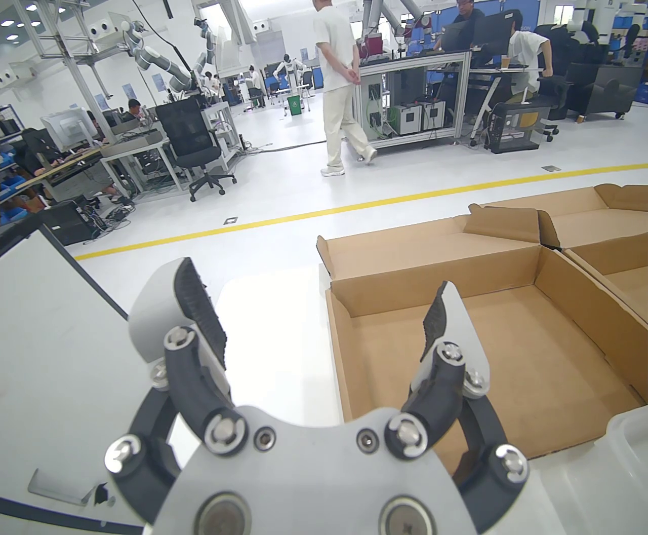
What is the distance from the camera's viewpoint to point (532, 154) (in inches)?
92.10

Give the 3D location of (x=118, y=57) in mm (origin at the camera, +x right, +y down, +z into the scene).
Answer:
(-3176, -3457, 3532)

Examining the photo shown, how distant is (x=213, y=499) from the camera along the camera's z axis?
0.047 m

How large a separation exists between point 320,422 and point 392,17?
407.3 centimetres

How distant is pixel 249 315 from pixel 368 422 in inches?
15.05

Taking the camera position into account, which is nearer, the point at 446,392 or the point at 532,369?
the point at 446,392

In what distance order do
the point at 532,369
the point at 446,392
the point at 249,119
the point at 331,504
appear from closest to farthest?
the point at 331,504
the point at 446,392
the point at 532,369
the point at 249,119

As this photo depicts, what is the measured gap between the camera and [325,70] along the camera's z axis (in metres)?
2.006

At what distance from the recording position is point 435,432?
0.202 ft

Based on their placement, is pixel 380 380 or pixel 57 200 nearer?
pixel 380 380

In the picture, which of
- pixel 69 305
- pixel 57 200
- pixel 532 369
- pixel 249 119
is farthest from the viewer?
pixel 249 119

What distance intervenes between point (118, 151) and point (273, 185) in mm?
2237

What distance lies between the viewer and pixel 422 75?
2834 mm

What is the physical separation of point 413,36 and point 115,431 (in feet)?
13.759

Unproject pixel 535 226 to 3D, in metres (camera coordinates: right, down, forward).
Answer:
(0.331, -0.067, 0.346)

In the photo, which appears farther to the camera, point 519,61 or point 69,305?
point 519,61

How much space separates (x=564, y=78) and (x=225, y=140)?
4.487m

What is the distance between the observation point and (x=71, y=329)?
42.8 cm

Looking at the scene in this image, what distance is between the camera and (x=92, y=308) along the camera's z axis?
0.487m

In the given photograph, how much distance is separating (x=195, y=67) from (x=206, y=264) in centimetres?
365.5

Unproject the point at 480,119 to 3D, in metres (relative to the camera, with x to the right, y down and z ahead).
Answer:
(1.881, -1.728, 2.623)

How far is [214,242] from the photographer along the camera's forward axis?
207.4 centimetres

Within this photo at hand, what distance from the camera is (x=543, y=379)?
25.4cm
